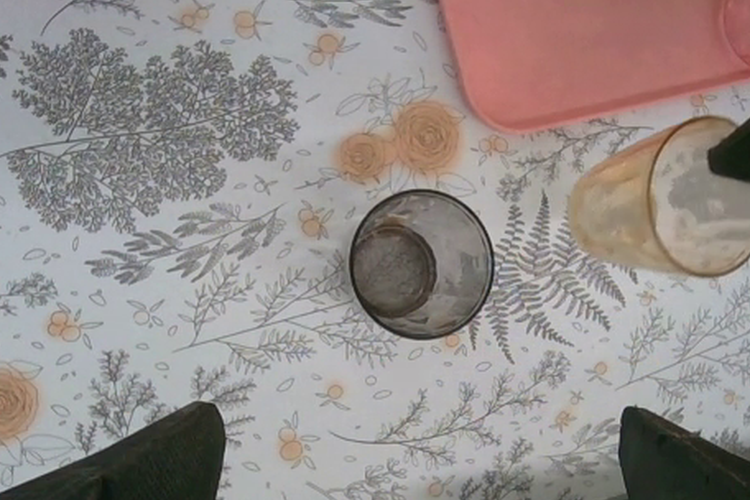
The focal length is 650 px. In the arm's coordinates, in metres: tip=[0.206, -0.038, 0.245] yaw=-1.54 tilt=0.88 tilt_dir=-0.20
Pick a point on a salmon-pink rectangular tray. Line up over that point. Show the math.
Salmon-pink rectangular tray: pixel (563, 35)
Going straight down, the gripper lands at: (317, 359)
Error right in the picture ≈ 0.156 m
Error up in the picture ≈ 0.204 m
Picture right, in the arm's axes = (cos(yaw), sin(yaw)) = (cos(-1.54), sin(-1.54)) = (0.031, -1.000)
Picture up, in the arm's axes = (-sin(yaw), cos(yaw)) = (1.000, 0.031)
Move = error right × picture right + error up × picture up = 0.156 × (0.031, -1.000) + 0.204 × (1.000, 0.031) = (0.209, -0.150) m
Goal = tip + move = (0.206, -0.038) + (0.209, -0.150) = (0.415, -0.188) m
Distance to move = √(0.209² + (-0.150)²) = 0.257 m
Lined up to begin with (within 0.02 m)? 0.257 ≥ 0.02, so no
